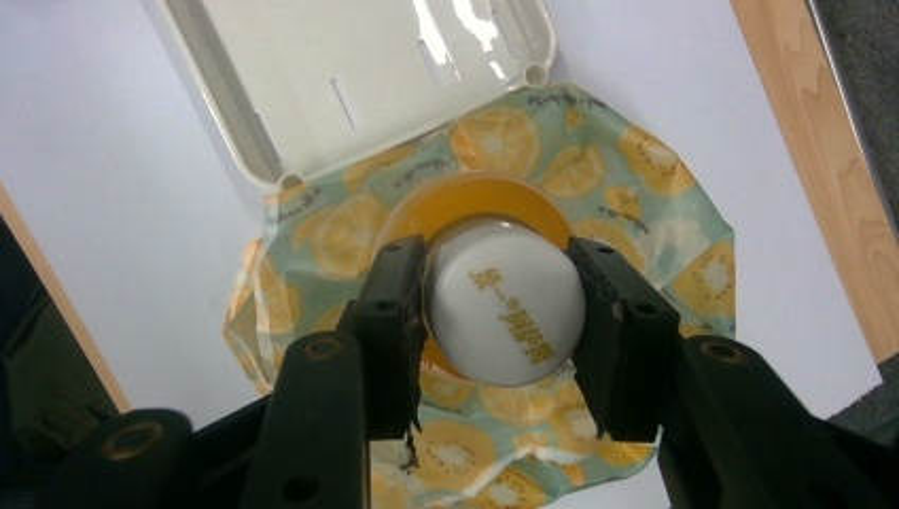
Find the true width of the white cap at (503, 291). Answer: 31mm
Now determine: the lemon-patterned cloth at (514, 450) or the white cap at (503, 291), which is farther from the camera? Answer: the lemon-patterned cloth
